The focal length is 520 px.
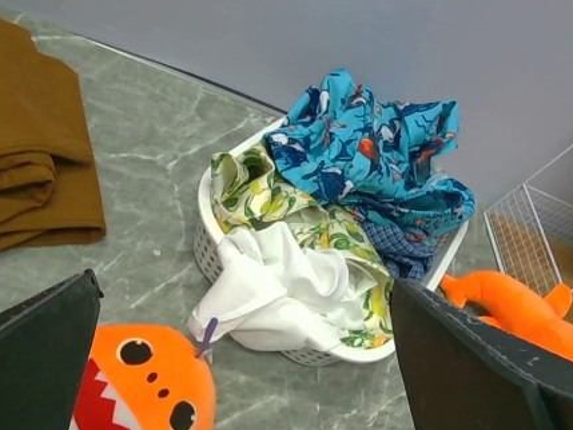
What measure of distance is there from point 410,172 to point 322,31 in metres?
0.203

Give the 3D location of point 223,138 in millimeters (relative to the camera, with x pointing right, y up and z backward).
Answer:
(-79, 95, -651)

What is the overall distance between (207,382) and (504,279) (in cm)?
44.7

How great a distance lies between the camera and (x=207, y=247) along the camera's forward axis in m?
0.481

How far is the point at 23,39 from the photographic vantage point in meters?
0.510

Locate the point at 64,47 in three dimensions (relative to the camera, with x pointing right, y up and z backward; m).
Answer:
(-0.261, 0.197, -0.605)

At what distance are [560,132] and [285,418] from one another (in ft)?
1.866

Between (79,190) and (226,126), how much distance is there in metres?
0.244

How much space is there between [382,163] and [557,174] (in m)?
0.445

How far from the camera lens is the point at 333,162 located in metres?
0.501

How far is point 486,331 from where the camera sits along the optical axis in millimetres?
101

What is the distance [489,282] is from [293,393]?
0.315 metres

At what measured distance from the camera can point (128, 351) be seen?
0.342m

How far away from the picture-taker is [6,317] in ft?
0.346

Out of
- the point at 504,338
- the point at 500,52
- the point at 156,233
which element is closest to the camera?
the point at 504,338

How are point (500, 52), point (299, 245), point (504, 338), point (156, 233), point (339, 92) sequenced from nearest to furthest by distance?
1. point (504, 338)
2. point (299, 245)
3. point (156, 233)
4. point (339, 92)
5. point (500, 52)

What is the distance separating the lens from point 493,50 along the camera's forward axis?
0.660 m

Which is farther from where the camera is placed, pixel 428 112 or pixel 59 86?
pixel 428 112

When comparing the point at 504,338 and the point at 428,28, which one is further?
the point at 428,28

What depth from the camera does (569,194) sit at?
2.817 feet

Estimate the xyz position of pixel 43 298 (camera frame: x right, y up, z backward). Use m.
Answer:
(-0.056, -0.019, -0.118)

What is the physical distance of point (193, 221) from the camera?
0.552m

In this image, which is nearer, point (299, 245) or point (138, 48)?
point (299, 245)
